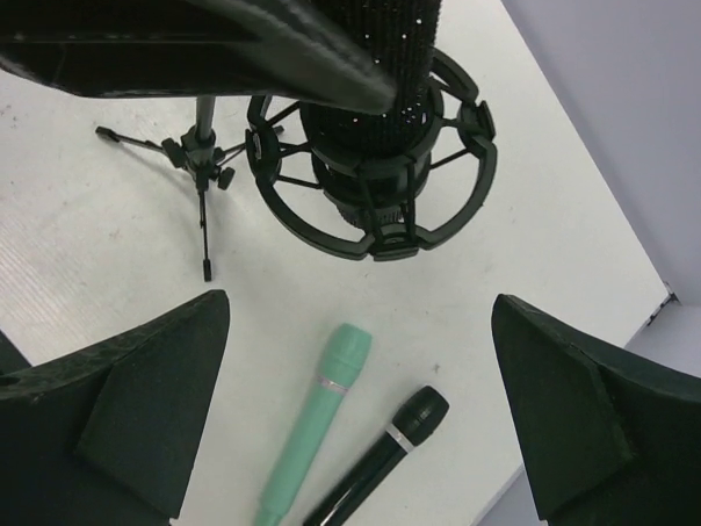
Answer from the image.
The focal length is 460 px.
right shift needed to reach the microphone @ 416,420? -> yes
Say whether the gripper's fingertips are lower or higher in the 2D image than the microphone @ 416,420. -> Higher.
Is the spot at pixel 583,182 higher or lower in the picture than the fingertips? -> Higher.
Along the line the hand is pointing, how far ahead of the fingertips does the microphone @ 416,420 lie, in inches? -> 3.8 inches forward.
